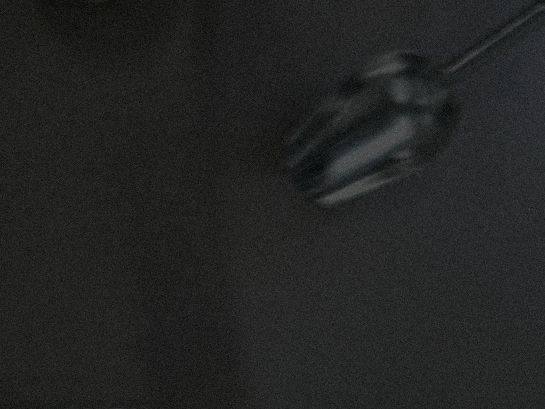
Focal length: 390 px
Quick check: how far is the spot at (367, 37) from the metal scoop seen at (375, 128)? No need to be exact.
9 centimetres
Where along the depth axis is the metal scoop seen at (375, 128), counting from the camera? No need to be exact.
33 centimetres
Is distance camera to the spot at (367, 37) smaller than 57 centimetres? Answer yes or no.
yes
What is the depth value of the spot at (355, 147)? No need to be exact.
33 centimetres
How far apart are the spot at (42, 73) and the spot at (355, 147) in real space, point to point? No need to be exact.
29 centimetres
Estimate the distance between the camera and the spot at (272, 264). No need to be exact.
36 centimetres
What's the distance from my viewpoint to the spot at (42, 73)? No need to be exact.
36 centimetres
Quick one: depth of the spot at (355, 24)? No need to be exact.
35 centimetres
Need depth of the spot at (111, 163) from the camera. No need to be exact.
36 centimetres
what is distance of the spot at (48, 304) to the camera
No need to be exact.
36 centimetres
